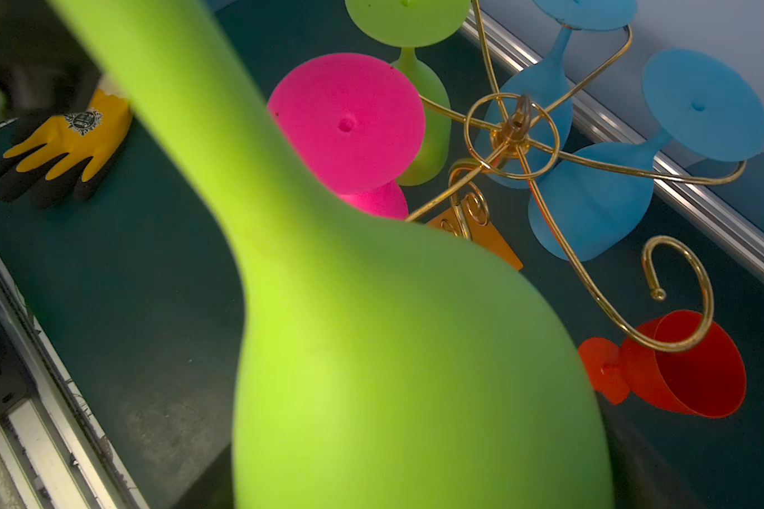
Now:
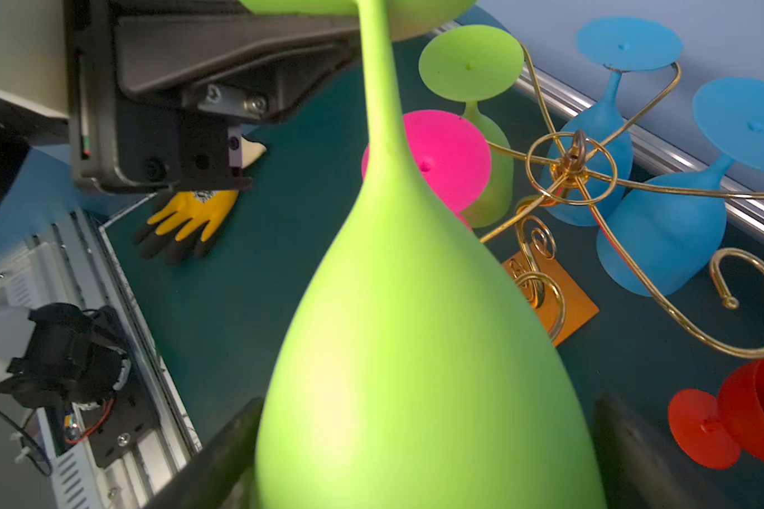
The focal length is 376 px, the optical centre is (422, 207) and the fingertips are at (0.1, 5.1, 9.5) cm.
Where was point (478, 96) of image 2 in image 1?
[417, 42]
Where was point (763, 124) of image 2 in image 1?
[706, 105]
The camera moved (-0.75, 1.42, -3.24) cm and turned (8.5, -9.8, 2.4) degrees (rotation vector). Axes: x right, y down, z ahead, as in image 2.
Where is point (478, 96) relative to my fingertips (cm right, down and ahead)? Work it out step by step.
Match in image 1: (417, 42)
Lens distortion: small
Corrected for the turn = (417, 42) rotated by (-8.5, 9.8, -2.4) degrees = (475, 103)
Parallax in y = 103 - 96 = 7 px, too small to triangulate
Depth by eye ≈ 26.3 cm
Right of the camera ≈ 3.9 cm
Down from the camera ≈ -7.2 cm
From the fingertips = (right, down, depth) - fingertips = (3.9, -7.2, 26.3) - (0.1, 5.1, 9.5) = (3.8, -12.3, 16.8) cm
Between the fingers? no
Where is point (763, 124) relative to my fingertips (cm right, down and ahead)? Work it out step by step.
Match in image 1: (706, 105)
Lens distortion: small
Corrected for the turn = (706, 105) rotated by (-8.5, 9.8, -2.4) degrees = (806, 137)
Parallax in x = 806 - 763 = 43 px
Pixels from centre = 806 - 422 = 384 px
Depth = (focal length * move right - pixels from centre * move ahead) / parallax = (376 * (-0.75) - 384 * (-3.24)) / 43 = (-282 - (-1244.16)) / 43 = 962.16 / 43 = 22.4 cm
Right of the camera ≈ 20.4 cm
Down from the camera ≈ -4.5 cm
From the fingertips = (right, down, depth) - fingertips = (20.4, -4.5, 22.4) - (0.1, 5.1, 9.5) = (20.3, -9.6, 12.9) cm
Between the fingers? no
